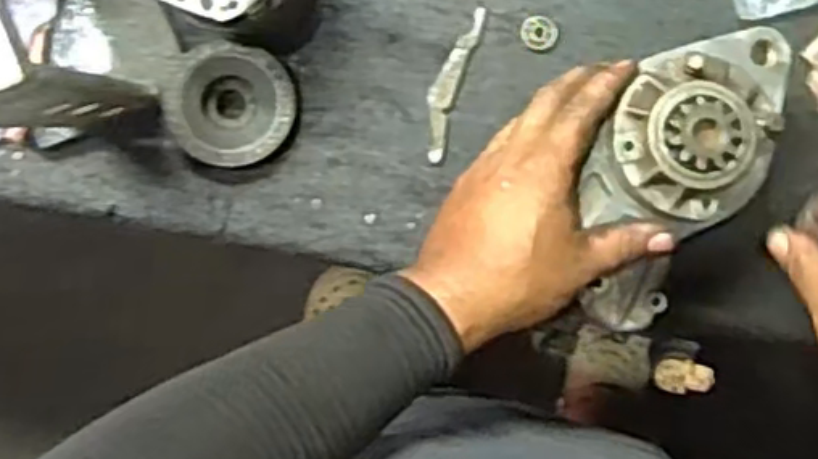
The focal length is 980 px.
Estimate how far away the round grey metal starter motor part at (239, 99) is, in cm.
63.8
